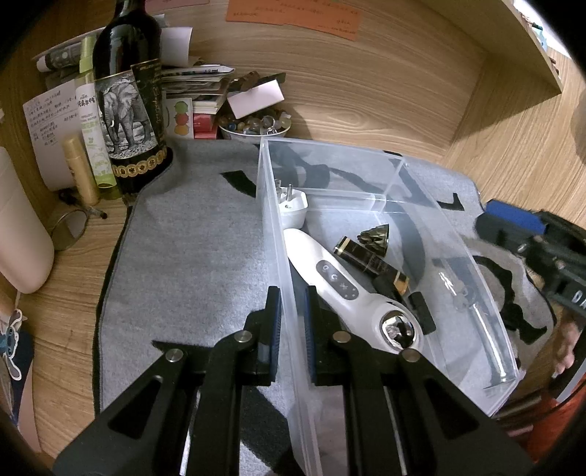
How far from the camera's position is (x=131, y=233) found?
0.586 feet

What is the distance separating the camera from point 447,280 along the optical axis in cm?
16.7

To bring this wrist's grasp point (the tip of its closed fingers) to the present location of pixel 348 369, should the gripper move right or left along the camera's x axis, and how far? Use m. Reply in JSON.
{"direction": "right", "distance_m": 0.018}

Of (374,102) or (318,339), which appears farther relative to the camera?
(374,102)

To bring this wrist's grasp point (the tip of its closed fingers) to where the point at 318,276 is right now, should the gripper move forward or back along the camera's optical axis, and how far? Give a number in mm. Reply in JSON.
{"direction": "forward", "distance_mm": 38}

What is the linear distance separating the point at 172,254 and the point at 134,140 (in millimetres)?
115

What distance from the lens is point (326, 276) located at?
169 millimetres

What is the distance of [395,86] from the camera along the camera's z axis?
1.052ft

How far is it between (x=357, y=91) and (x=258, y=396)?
44.3 centimetres

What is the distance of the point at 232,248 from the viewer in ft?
0.64

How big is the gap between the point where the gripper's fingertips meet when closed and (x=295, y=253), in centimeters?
5.5

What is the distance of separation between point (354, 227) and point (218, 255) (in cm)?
14.5

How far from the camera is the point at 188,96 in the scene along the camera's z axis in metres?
0.20

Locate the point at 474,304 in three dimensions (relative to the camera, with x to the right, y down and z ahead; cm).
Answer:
(15.1, 5.6, 13.6)

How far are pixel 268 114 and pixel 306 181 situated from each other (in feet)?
0.50

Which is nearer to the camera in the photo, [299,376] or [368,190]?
[299,376]

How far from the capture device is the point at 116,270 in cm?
15.6

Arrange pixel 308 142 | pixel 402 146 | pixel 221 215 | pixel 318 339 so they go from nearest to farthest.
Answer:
pixel 318 339 → pixel 308 142 → pixel 221 215 → pixel 402 146

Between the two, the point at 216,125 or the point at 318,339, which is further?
the point at 216,125

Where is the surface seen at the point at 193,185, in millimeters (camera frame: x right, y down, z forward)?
(-112, -58, 234)

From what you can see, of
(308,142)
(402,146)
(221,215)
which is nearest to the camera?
(308,142)

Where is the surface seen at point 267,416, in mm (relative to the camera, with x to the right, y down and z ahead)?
(-17, 119, 113)

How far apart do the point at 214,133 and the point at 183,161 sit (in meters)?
0.05

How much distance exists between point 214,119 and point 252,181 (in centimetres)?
10.2

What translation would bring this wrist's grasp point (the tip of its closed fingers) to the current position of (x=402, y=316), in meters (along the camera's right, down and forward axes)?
(0.076, 0.020, 0.006)

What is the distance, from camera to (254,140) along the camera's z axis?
0.27 meters

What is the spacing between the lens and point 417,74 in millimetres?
298
